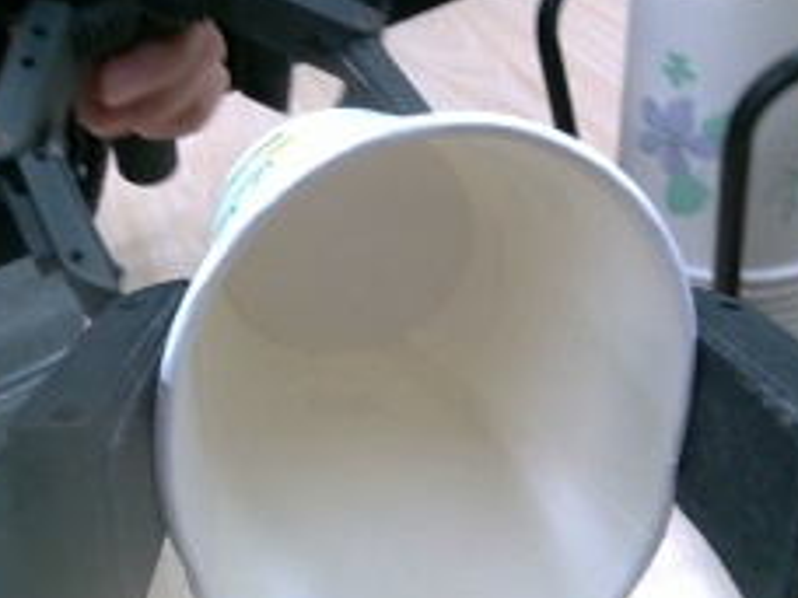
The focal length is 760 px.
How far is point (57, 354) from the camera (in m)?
1.428
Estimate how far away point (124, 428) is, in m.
0.071
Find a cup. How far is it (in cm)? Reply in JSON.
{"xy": [425, 368], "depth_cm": 15.5}
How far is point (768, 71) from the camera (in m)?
0.148
